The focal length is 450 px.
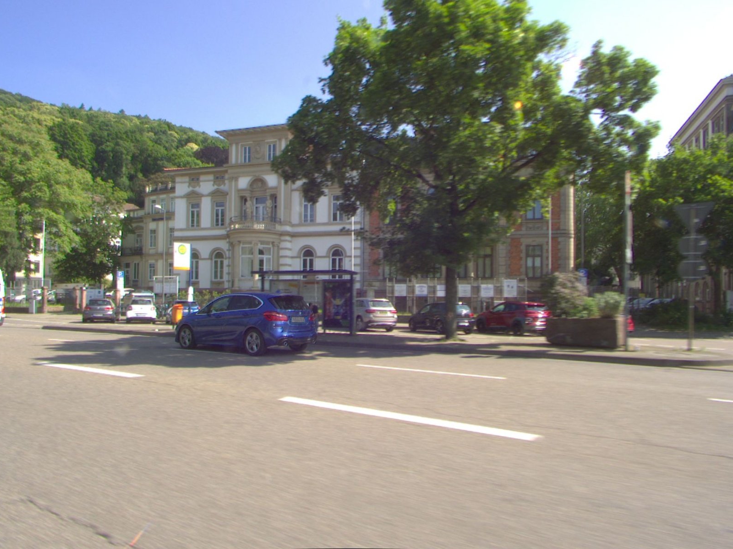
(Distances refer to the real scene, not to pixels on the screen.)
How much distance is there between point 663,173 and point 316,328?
2436 centimetres

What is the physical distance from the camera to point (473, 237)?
12.9 metres

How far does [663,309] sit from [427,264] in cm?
1917

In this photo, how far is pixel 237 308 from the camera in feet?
37.8

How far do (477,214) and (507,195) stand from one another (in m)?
2.29

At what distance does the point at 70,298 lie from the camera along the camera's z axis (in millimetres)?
39189

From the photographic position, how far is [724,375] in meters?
8.96

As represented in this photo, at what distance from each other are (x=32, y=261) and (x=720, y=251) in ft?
223

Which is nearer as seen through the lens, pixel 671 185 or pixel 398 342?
pixel 398 342

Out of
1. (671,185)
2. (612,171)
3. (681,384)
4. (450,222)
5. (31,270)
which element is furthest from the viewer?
(31,270)

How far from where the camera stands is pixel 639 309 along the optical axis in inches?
1144

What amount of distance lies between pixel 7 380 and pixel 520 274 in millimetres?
30331

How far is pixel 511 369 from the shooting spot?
920cm

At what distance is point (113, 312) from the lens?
26.6 meters

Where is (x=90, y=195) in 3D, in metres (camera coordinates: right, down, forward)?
(-34.50, -9.50, 54.82)

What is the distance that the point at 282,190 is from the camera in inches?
1427

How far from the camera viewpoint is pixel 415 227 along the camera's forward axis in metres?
13.7

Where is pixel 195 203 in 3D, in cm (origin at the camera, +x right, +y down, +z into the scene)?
(-1512, -606, 3929)

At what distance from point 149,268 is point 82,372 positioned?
55.6m

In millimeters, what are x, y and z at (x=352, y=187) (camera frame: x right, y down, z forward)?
(-546, -3154, 16964)

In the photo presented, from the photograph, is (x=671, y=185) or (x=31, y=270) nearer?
(x=671, y=185)

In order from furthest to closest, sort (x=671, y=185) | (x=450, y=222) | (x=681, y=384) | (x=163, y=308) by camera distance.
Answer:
1. (x=163, y=308)
2. (x=671, y=185)
3. (x=450, y=222)
4. (x=681, y=384)

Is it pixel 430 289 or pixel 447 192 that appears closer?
pixel 447 192
